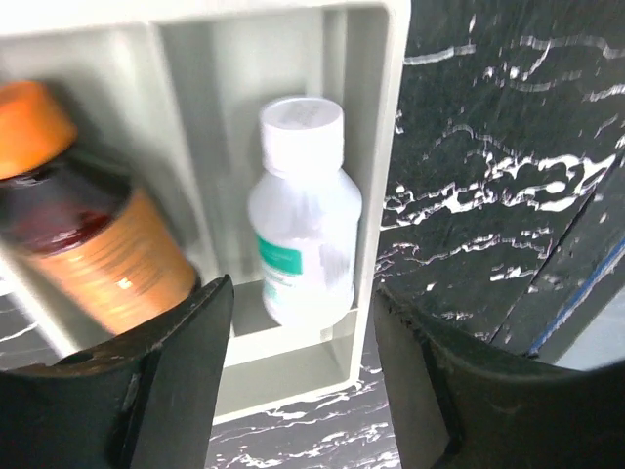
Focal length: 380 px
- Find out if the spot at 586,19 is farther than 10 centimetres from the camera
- yes
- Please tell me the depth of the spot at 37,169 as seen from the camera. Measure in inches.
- 4.3 inches or so.
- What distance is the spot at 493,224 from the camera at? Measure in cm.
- Its depth is about 24.2 centimetres.
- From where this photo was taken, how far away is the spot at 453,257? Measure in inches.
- 10.0 inches.
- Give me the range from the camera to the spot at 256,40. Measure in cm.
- It's 13.5 centimetres away.
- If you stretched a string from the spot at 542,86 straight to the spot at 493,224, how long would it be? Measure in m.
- 0.088 metres
